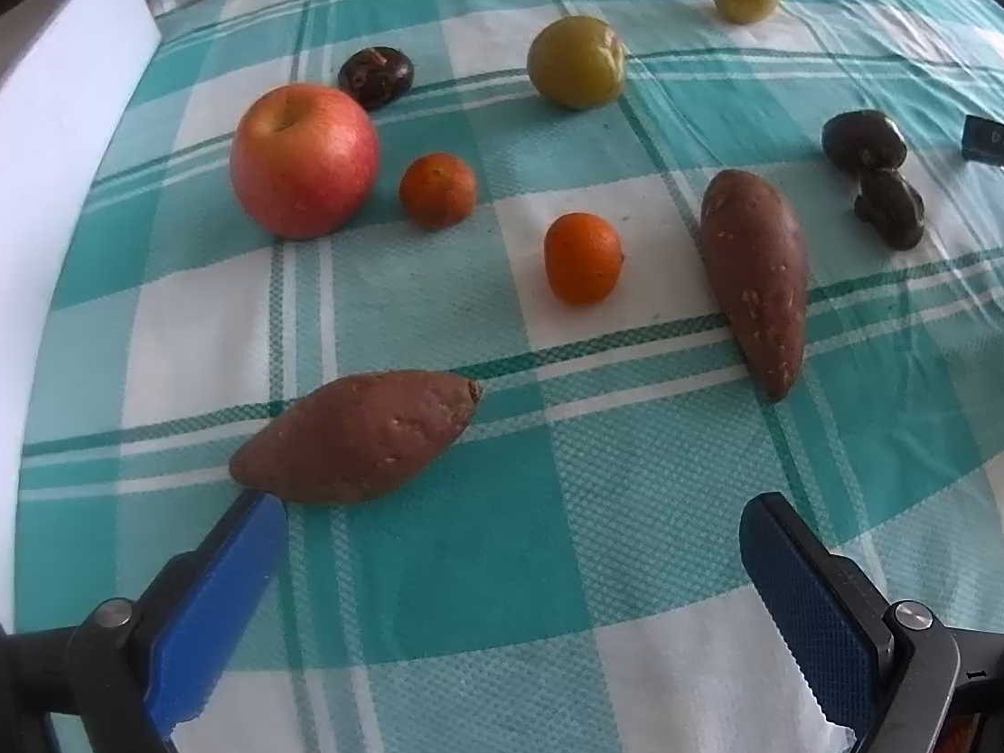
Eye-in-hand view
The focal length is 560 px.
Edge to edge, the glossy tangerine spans 2.7 cm.
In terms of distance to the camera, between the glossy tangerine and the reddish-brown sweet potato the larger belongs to the glossy tangerine.
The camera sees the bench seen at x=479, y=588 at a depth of 16.0 cm.
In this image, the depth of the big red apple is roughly 19.2 cm.
